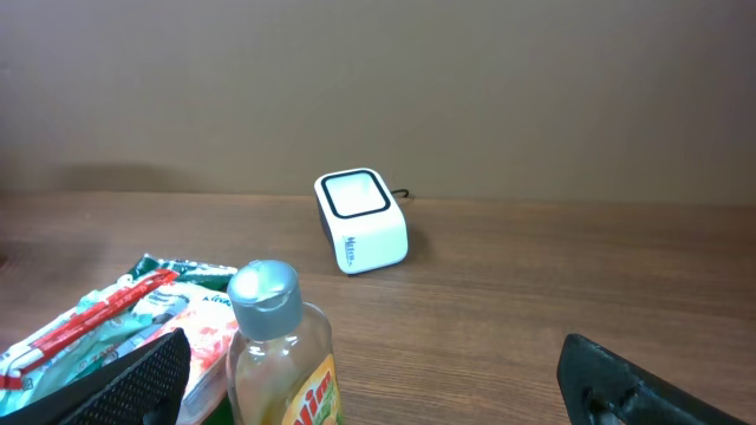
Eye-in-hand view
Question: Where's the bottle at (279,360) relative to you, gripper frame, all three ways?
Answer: I'd say 4.3 cm left, 6.3 cm down and 5.8 cm forward.

